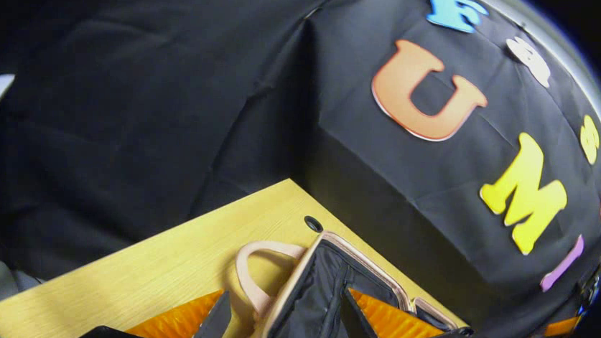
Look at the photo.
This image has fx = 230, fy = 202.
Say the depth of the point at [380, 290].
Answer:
12.0 in
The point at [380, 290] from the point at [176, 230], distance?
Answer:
12.6 in
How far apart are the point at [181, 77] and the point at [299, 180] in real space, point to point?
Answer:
17.5 in
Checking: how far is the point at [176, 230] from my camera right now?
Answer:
8.7 in
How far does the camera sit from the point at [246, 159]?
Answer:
25.6 in
